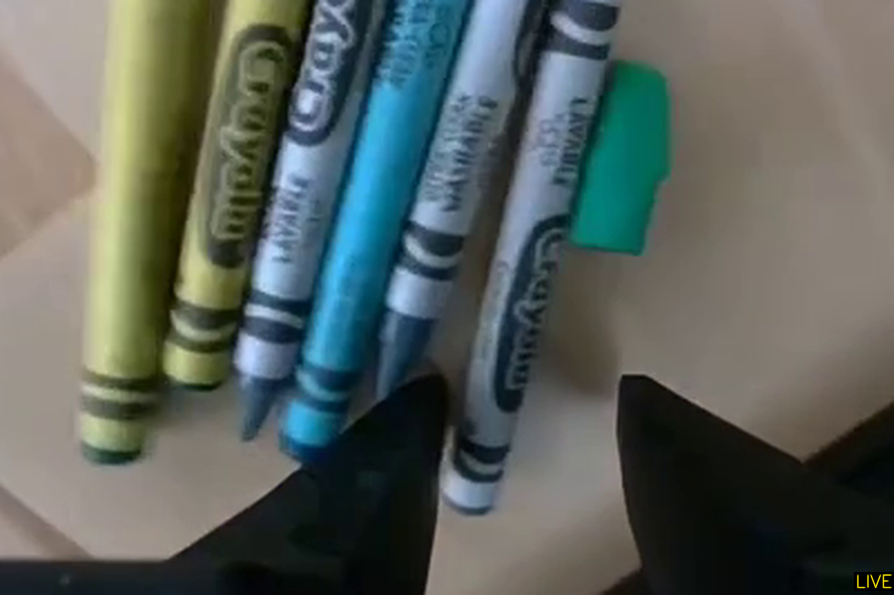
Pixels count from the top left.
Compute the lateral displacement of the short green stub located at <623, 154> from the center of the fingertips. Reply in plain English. From here, 1.1 centimeters to the right.
